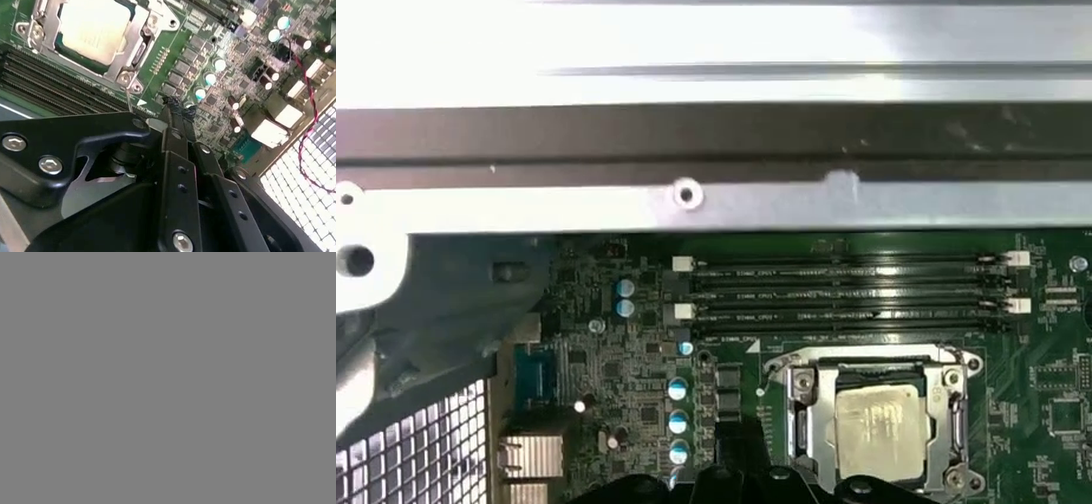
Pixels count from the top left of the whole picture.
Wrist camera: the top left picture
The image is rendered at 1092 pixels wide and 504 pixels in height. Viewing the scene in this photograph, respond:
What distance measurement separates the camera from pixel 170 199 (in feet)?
0.241

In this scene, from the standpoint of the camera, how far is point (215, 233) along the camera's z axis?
8.0 cm

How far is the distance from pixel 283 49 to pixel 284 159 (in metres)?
0.079

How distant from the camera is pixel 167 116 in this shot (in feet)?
0.485

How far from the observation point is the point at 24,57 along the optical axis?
0.190 meters

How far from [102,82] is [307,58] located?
6.07 inches

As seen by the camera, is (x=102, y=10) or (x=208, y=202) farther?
(x=102, y=10)

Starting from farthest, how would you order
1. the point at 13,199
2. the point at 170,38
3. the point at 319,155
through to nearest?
1. the point at 170,38
2. the point at 319,155
3. the point at 13,199

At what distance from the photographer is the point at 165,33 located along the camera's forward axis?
7.39 inches

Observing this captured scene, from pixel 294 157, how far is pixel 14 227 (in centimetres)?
17.9

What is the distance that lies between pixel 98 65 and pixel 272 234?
6.25 inches

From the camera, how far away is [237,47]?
19.4 centimetres

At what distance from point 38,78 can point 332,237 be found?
0.222m

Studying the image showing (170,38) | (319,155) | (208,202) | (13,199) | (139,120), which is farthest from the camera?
(170,38)

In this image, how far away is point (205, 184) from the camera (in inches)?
3.99

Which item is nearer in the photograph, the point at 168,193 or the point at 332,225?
the point at 168,193

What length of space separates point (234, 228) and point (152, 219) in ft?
0.081

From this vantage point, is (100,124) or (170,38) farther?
(170,38)

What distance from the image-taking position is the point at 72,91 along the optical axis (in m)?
0.206

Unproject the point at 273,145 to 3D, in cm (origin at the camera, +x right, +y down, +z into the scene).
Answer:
(8.1, 1.5, 20.1)

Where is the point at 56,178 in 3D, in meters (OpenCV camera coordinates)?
(-0.029, 0.014, 0.066)

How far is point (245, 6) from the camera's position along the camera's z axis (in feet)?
0.554

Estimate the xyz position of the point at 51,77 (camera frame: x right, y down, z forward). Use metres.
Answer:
(-0.092, -0.039, 0.200)
